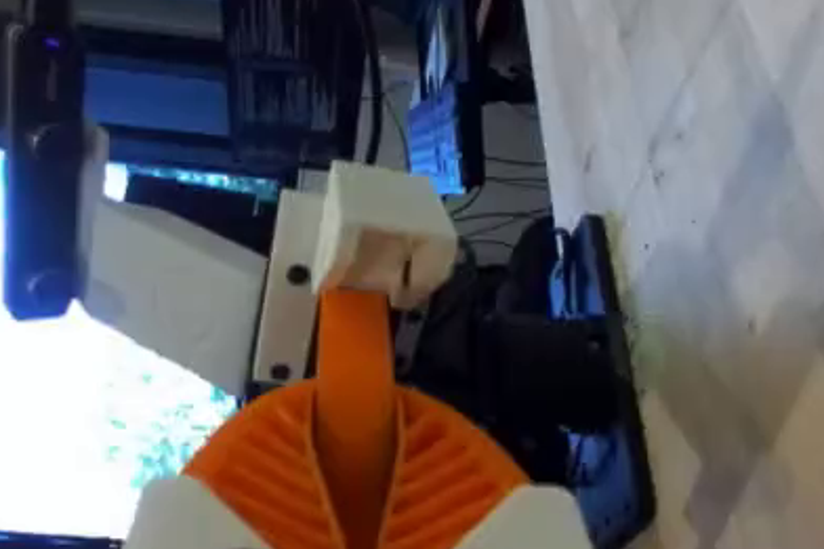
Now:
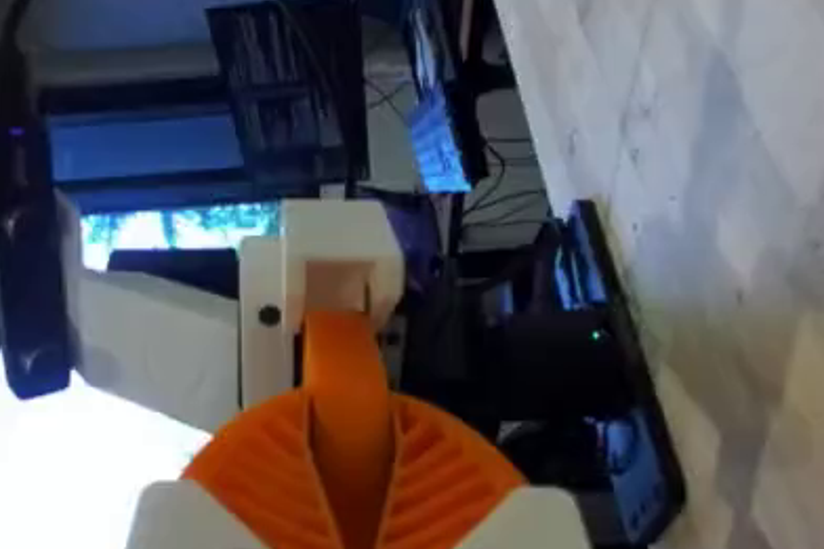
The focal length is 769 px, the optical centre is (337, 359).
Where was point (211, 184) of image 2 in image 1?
[191, 148]
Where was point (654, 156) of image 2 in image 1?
[679, 181]
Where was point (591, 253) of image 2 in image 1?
[594, 266]
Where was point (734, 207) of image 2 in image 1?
[761, 237]
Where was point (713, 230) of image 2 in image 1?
[733, 258]
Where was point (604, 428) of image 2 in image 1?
[579, 439]
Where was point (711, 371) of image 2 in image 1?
[705, 395]
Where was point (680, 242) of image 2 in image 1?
[692, 267]
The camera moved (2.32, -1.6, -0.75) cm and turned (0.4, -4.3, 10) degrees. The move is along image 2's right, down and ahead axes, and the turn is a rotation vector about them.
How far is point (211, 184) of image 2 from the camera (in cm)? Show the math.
Match in image 1: (191, 148)
Lens distortion: small
Without the rotation = (191, 148) rotated by (-0.4, 4.3, -10) degrees = (217, 180)
Parallax in x = 217 - 211 = 6 px, too small to triangulate
Depth by eye ≈ 315.4 cm
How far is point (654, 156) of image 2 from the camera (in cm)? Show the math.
Match in image 1: (679, 181)
Lens distortion: small
Without the rotation = (679, 181) rotated by (-0.4, 4.3, -10) degrees = (712, 117)
Parallax in x = 712 - 654 = 58 px
Pixels from centre = 712 - 337 = 375 px
Depth = (focal length * move right - pixels from centre * move ahead) / parallax = (769 * 2.32 - 375 * (-0.75)) / 58 = (1784.08 - (-281.25)) / 58 = 2065.33 / 58 = 35.6 cm
